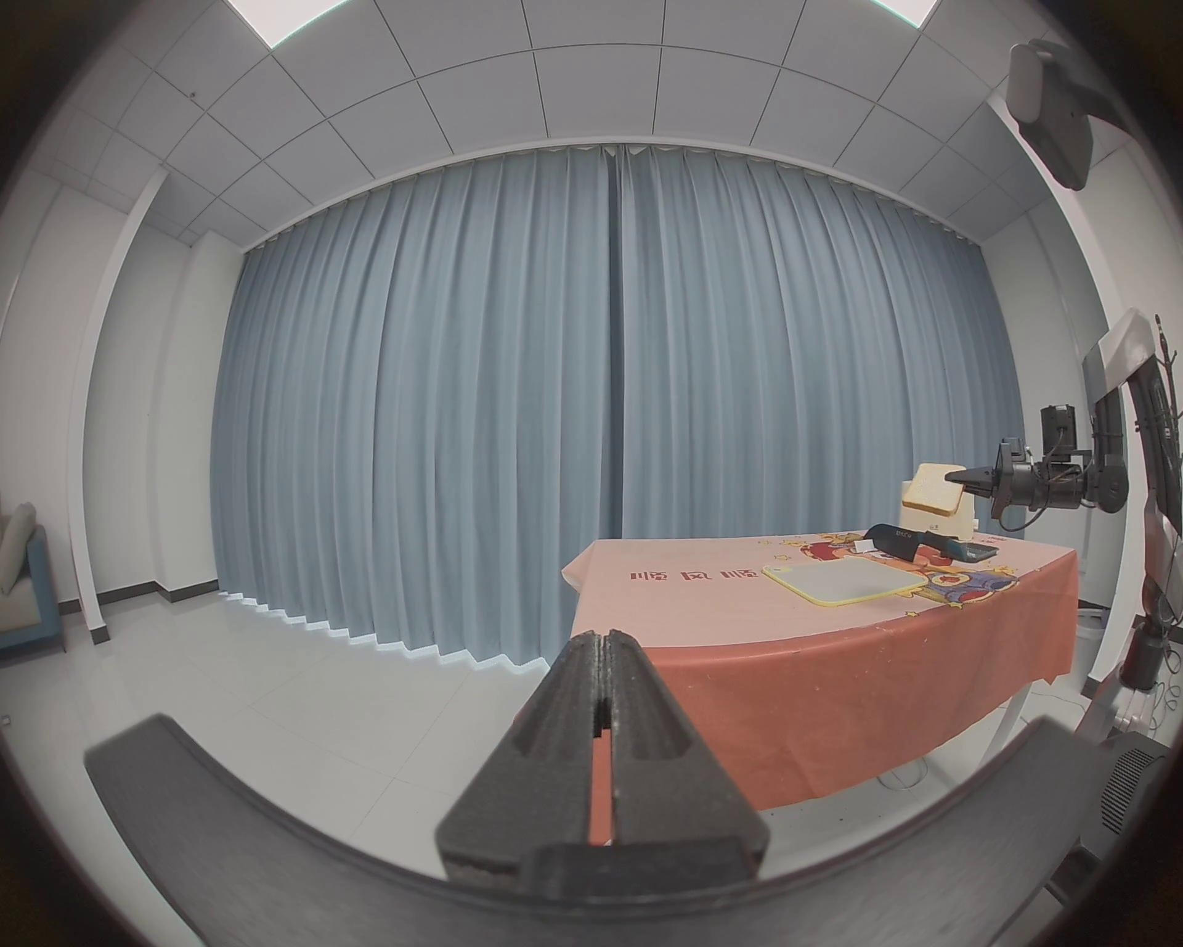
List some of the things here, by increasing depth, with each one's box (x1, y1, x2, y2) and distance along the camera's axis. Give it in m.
- blue curtain: [619, 147, 1023, 538], 1.304 m
- blue curtain: [211, 149, 614, 662], 1.405 m

